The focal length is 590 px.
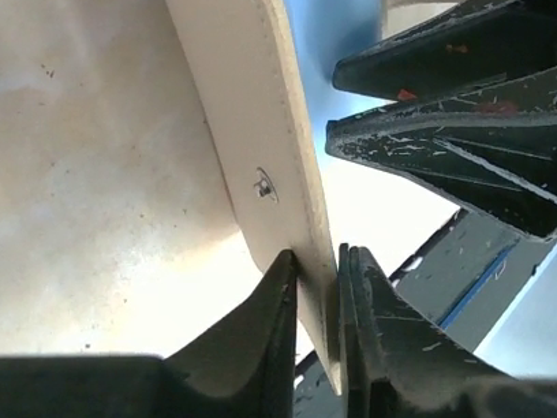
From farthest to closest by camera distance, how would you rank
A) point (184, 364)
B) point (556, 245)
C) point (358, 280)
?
point (556, 245) > point (358, 280) > point (184, 364)

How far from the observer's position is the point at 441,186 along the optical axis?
190mm

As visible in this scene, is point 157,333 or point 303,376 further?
point 303,376

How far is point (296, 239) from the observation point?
0.467ft

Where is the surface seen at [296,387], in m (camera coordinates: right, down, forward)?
(0.009, 0.077, 0.259)

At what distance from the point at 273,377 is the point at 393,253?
0.214 meters

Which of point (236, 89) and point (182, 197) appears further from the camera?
point (182, 197)

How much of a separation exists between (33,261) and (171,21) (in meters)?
0.072

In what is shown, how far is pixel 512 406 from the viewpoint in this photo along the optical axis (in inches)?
1.29

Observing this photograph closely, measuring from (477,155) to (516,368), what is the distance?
37.1 centimetres

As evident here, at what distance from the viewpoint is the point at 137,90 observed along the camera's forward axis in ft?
0.521

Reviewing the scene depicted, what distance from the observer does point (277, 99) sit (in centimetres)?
11.8

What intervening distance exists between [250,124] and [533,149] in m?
0.089

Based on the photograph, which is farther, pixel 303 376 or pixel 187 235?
pixel 303 376

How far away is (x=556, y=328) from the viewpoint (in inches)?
21.41

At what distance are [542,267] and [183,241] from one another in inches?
14.10

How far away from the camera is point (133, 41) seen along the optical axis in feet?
0.504

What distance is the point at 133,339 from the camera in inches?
7.31

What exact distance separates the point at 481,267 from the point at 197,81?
0.863 ft

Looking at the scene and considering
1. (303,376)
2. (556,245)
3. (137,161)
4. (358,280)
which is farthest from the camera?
(556,245)

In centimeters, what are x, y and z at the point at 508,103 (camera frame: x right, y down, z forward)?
(6.2, -2.8, 15.2)

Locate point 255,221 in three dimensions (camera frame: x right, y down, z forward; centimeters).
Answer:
(-0.6, 0.4, 17.4)

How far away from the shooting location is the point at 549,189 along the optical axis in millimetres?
173
